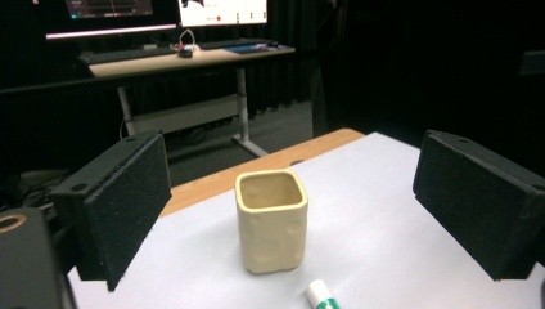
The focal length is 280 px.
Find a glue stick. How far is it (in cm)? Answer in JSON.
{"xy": [319, 292], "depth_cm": 31.6}
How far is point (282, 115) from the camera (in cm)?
272.9
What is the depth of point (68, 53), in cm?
145.7
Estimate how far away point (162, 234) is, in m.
0.430
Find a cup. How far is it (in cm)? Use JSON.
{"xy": [269, 189], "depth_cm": 38.7}
